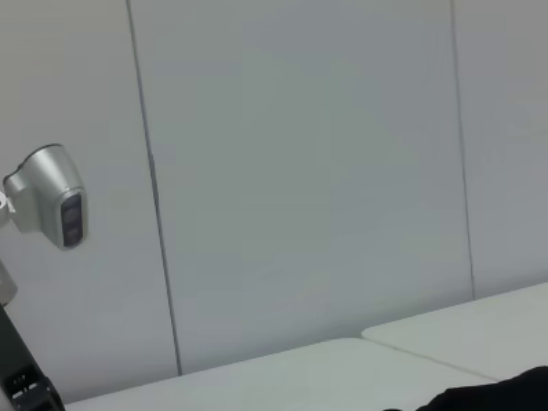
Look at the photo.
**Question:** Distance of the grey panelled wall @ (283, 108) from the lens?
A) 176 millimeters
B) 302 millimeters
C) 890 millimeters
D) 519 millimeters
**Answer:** C

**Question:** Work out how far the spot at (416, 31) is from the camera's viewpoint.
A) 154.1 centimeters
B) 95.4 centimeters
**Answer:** B

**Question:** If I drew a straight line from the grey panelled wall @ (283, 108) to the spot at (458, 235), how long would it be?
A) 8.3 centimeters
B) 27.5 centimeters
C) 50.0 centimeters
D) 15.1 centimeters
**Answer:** B

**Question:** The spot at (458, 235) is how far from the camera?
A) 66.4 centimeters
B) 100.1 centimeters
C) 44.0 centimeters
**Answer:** B

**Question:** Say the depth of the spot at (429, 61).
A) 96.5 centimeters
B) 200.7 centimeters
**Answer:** A

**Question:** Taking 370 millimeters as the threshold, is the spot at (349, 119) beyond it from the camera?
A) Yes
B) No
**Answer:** A

